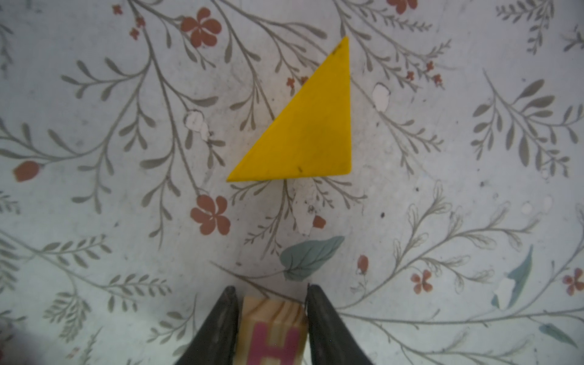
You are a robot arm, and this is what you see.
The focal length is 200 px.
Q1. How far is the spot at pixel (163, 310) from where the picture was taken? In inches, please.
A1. 3.8 in

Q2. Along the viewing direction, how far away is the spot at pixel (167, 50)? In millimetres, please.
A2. 88 mm

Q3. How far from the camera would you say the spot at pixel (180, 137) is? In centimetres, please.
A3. 9.1 cm

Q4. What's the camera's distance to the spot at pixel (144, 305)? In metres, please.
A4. 0.096 m

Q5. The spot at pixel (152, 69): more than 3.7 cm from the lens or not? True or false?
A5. true

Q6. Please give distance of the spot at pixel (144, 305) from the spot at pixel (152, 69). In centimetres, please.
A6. 10.0 cm

